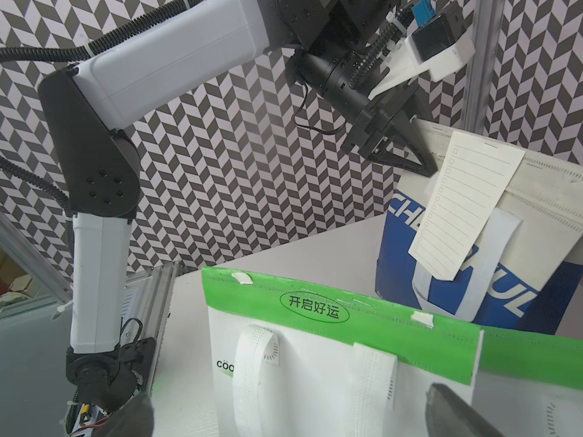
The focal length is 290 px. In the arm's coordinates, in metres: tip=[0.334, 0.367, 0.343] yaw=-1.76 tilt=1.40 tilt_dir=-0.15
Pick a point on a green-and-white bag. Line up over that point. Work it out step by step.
Green-and-white bag: pixel (329, 362)
Going straight down, the gripper lands: below the image
Gap right in the image ~ 0.020 m
Gap up in the image ~ 0.067 m
Image right, in the arm's axes = (cos(yaw), sin(yaw)) = (cos(-1.76), sin(-1.76)) = (-0.188, -0.982)
Image up, in the arm's axes = (-sin(yaw), cos(yaw)) = (0.982, -0.188)
Move = gap right * image right + gap up * image up = 0.020 * (-0.188, -0.982) + 0.067 * (0.982, -0.188) = (0.062, -0.032) m
New position = tip + move = (0.334, 0.367) + (0.062, -0.032) = (0.396, 0.335) m
Distance to move = sqrt(0.062**2 + (-0.032)**2) = 0.070 m
Lined up before moving (within 0.02 m)? 0.070 >= 0.02, so no
